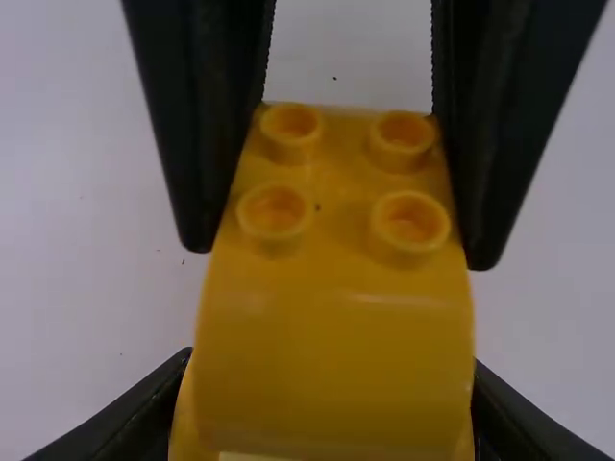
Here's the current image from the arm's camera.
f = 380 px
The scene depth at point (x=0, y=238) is 12.0 cm.
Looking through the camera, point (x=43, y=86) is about 15.1 cm away.
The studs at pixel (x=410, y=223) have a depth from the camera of 5.0 cm.
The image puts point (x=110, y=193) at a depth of 12.8 cm.
